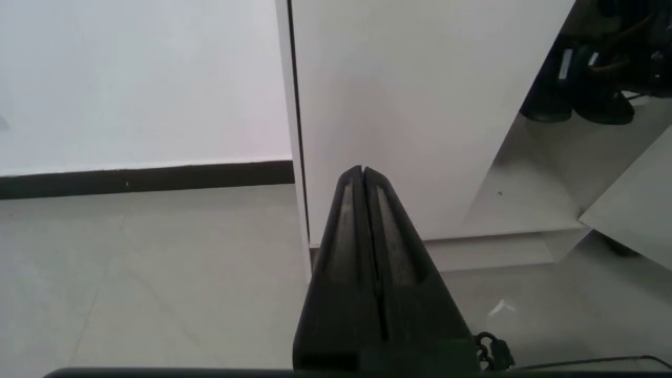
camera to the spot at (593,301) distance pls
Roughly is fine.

I'd estimate 645 millimetres.

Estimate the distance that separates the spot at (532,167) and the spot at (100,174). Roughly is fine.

It's about 837 millimetres.

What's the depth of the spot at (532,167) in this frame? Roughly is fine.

Depth: 623 millimetres.

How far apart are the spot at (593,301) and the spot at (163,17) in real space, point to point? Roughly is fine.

About 890 millimetres apart.

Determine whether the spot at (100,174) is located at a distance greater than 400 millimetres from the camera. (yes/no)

yes

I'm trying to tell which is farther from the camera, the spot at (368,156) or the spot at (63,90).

It would be the spot at (63,90).

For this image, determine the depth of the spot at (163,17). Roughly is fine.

Roughly 500 millimetres from the viewpoint.

